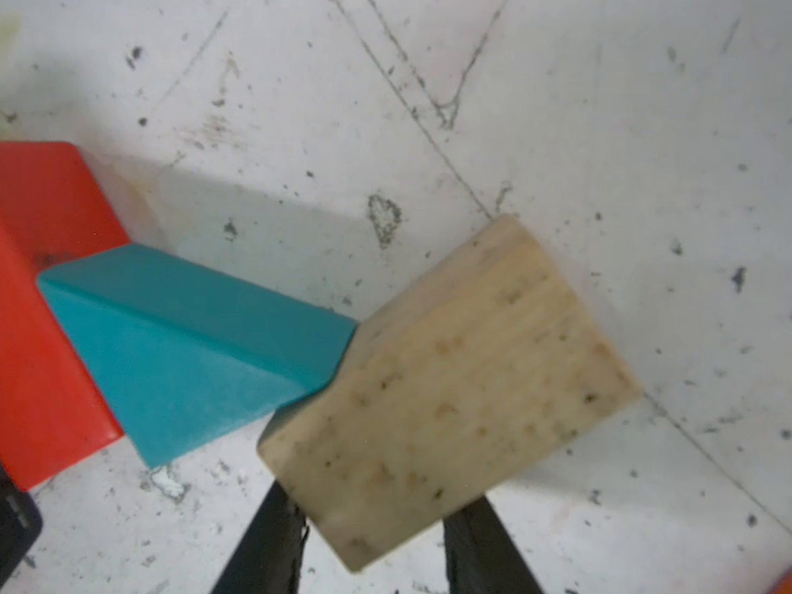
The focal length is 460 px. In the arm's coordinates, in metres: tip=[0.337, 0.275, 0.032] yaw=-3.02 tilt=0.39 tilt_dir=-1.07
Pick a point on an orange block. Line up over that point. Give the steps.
Orange block: at (1, 210)
Spot straight below the gripper: (369, 493)
Offset right in the picture ≈ -0.066 m
Offset up in the picture ≈ 0.055 m
Picture right, in the arm's axes = (cos(yaw), sin(yaw)) = (cos(-3.02), sin(-3.02)) = (-0.993, -0.121)
Picture up, in the arm's axes = (-sin(yaw), cos(yaw)) = (0.121, -0.993)
Move = offset right × picture right + offset up × picture up = -0.066 × (-0.993, -0.121) + 0.055 × (0.121, -0.993) = (0.072, -0.047) m
New position = tip + move = (0.337, 0.275) + (0.072, -0.047) = (0.409, 0.228) m
Length of the move = √(0.072² + (-0.047)²) = 0.086 m
Lined up already (within 0.02 m)? 0.086 ≥ 0.02, so no
